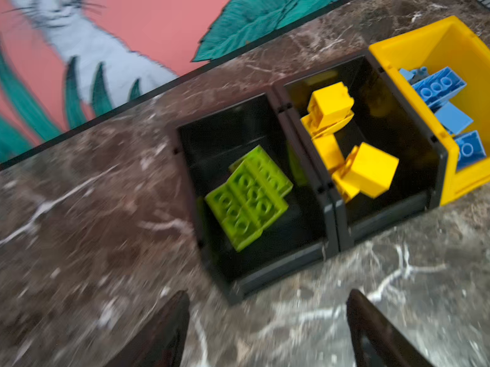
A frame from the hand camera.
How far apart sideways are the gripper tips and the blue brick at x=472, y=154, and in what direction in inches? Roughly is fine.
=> right: 10 inches
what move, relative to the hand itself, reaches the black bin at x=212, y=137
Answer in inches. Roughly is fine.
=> left: 2 inches, then up: 1 inch, then forward: 7 inches
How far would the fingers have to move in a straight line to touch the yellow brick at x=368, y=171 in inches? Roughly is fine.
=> 6 inches
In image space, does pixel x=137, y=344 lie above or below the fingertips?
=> below
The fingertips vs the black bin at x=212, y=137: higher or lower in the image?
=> lower
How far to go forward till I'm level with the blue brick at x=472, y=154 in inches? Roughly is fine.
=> 7 inches
